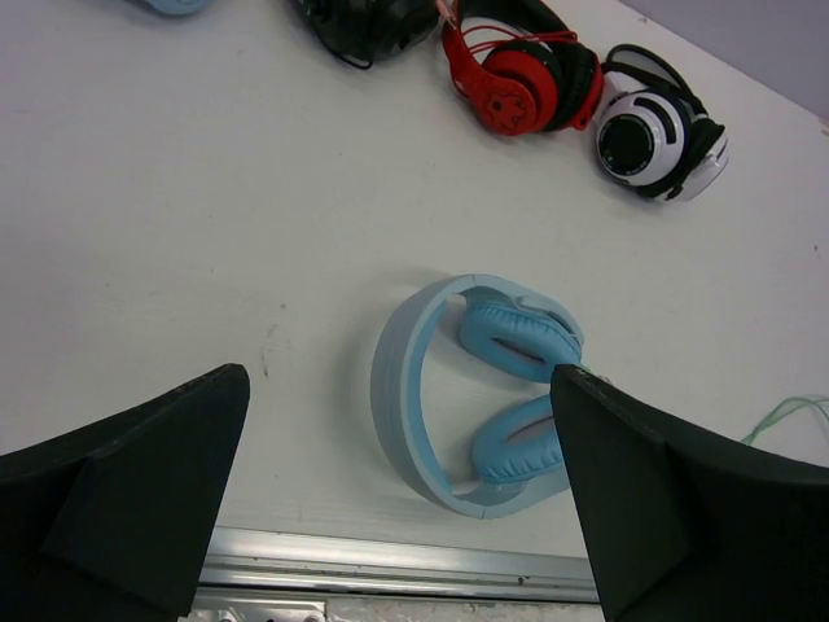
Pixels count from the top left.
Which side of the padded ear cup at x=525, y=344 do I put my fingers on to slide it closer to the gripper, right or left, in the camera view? right
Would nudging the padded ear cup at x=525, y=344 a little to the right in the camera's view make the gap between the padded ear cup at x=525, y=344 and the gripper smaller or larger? larger
